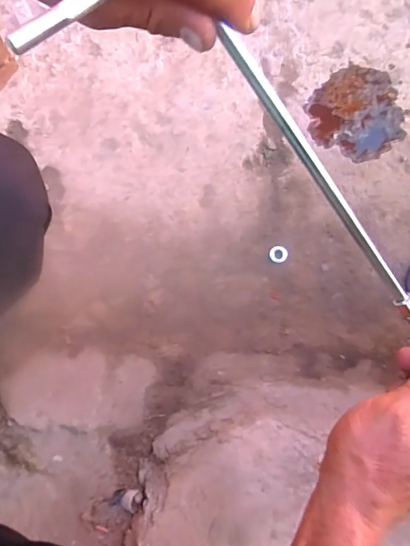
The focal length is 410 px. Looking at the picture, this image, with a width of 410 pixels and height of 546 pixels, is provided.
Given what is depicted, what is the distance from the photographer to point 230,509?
52.8 cm

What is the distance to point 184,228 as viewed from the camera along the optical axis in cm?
69.0

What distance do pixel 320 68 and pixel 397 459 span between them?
28.96 inches

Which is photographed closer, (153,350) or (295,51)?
(153,350)

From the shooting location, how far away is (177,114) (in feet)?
2.43

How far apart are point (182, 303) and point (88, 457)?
0.26 metres

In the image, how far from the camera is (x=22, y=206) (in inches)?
14.23

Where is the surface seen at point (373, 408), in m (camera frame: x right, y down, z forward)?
(0.103, 0.083, 0.249)

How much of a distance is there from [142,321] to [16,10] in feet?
2.19

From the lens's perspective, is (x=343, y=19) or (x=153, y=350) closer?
(x=153, y=350)

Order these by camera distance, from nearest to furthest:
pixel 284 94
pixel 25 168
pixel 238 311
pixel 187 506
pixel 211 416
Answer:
pixel 25 168 < pixel 187 506 < pixel 211 416 < pixel 238 311 < pixel 284 94

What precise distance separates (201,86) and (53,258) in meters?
0.41

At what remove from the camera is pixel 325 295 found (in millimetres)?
677

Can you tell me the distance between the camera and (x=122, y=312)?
645 millimetres

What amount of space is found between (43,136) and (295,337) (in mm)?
551

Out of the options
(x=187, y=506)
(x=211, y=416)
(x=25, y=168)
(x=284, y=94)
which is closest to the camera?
(x=25, y=168)

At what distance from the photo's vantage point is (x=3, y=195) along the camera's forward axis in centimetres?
35.4

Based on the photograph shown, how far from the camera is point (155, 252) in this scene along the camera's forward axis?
2.243 feet

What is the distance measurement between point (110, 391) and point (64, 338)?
0.11m

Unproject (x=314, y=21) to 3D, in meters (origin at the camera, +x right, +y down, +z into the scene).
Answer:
(0.213, -0.489, 0.792)

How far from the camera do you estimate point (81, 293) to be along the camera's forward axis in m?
0.66

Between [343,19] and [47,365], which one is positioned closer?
[47,365]

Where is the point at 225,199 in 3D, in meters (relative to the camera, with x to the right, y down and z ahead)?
(0.036, -0.126, 0.703)
